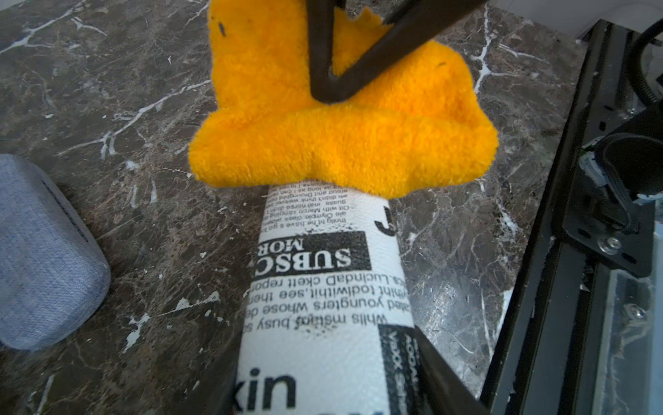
### According to the camera on the gripper, do we move up or down to point at the orange fluffy cloth near [340, 143]?
Up

### How far ahead along the tool axis is the orange fluffy cloth near [340, 143] from the TCP? [centimetres]
Around 3.5 centimeters

### how much do i slide the jaws over and up or down so they're lined up on the eyeglass case near [322, 287]
[centimetres]
Left by 0.2 centimeters and up by 3.0 centimeters

### Sideways adjustment for the orange fluffy cloth near [340, 143]? [centimetres]
Right by 0.5 centimeters

